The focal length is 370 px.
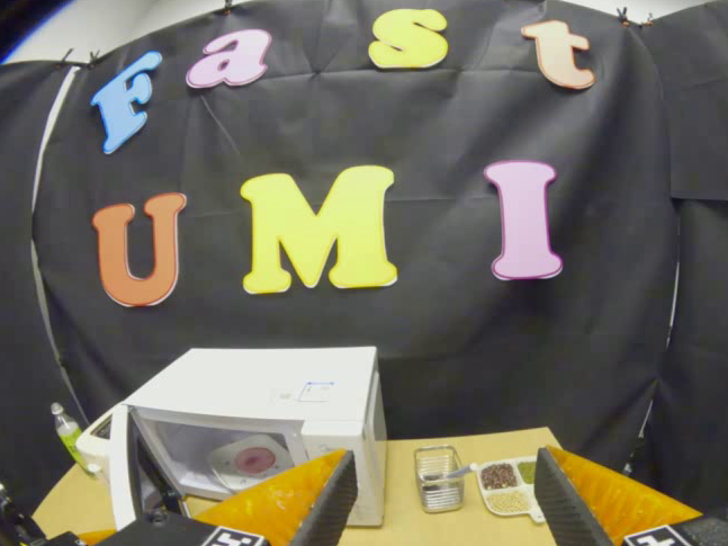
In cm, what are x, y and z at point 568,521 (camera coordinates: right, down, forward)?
(5.9, 8.6, 7.1)

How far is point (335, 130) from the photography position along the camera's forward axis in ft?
2.583

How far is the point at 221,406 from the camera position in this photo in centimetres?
47.8

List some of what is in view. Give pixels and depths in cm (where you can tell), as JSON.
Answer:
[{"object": "small metal container", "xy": [438, 479], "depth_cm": 52.4}, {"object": "round plate", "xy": [250, 459], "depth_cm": 57.5}, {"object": "door", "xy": [120, 465]}, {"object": "divided food dish", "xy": [509, 485], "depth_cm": 49.6}, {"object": "microwave", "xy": [270, 392], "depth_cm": 52.6}]

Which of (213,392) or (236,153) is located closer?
(213,392)

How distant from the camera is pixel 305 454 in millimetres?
429

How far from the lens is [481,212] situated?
762mm

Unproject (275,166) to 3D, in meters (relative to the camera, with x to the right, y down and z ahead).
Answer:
(-0.217, -0.289, 0.809)

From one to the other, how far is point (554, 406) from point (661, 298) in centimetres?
44.1

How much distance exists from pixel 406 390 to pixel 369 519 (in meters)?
0.413

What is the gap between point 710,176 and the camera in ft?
1.711

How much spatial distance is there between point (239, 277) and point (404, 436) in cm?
61.2

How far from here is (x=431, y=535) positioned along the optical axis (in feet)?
1.371

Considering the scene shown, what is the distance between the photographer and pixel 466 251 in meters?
0.774

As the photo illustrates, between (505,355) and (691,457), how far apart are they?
25.35 inches

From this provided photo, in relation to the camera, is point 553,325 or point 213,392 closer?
point 213,392

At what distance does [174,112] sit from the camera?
0.784 metres

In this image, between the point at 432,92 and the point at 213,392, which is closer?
the point at 213,392
